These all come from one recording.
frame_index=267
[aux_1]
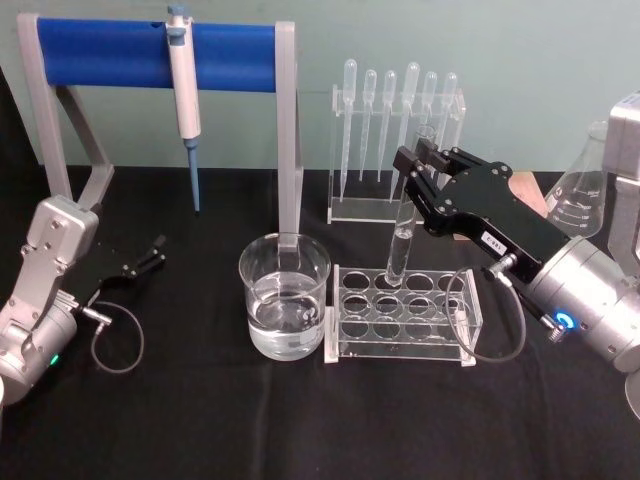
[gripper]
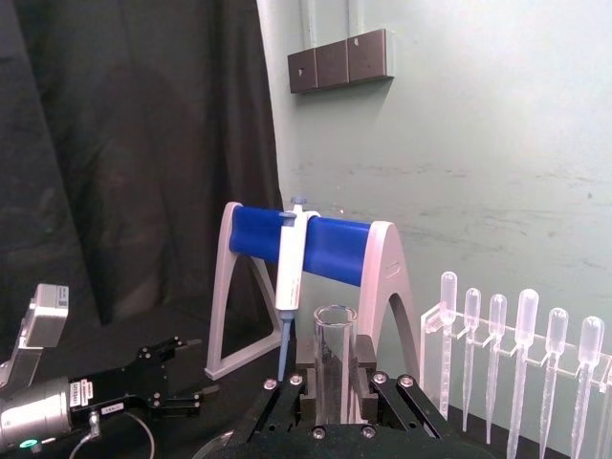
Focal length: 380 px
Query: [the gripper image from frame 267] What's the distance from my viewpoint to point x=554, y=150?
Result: About 60.5 centimeters
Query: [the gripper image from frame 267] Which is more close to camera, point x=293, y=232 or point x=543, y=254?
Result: Point x=293, y=232
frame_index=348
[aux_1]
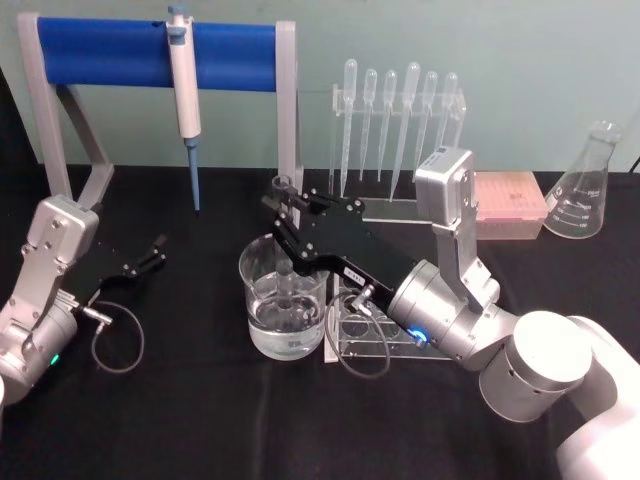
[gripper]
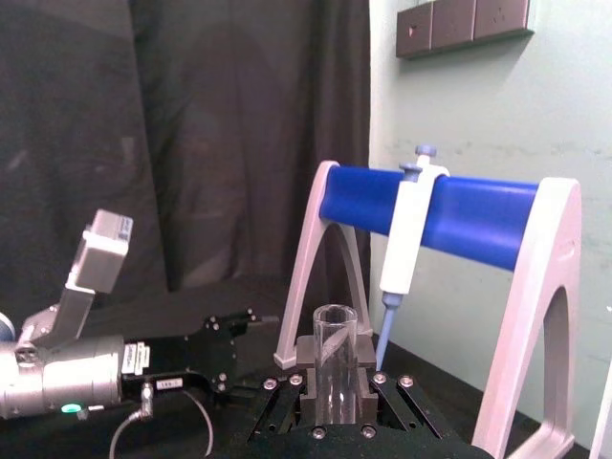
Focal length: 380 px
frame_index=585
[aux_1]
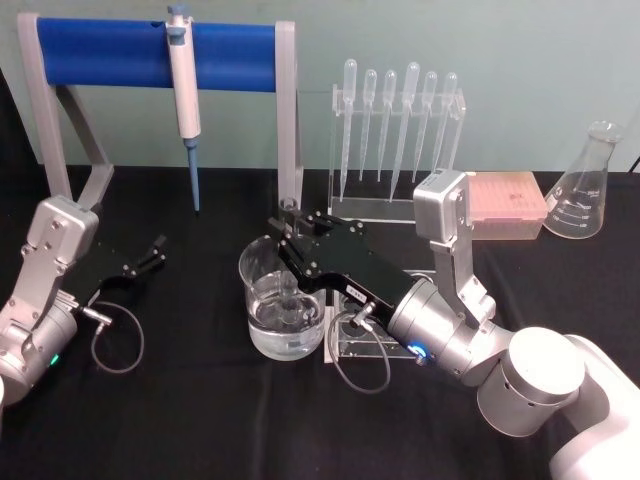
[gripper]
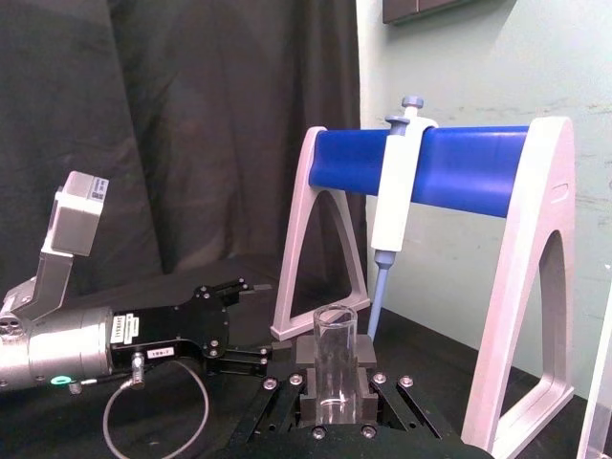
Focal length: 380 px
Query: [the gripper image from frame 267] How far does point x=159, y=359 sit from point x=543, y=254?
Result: About 63.8 centimeters
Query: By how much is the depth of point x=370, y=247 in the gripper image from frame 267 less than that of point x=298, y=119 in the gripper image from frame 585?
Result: 43.8 centimeters
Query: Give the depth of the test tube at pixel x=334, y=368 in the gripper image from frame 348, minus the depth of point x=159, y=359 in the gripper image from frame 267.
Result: -31.7 centimeters
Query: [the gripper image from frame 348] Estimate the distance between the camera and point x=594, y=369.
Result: About 63.0 centimeters
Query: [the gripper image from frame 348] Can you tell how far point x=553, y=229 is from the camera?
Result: About 26.2 centimeters
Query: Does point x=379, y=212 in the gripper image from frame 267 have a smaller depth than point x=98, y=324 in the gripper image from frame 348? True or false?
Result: False
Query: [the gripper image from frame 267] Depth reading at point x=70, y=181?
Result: About 72.1 centimeters
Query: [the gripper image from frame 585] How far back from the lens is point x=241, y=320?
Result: About 57.3 centimeters
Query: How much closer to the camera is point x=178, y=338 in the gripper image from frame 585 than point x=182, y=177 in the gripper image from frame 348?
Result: 40.8 centimeters
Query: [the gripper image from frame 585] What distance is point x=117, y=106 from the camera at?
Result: About 63.7 centimeters
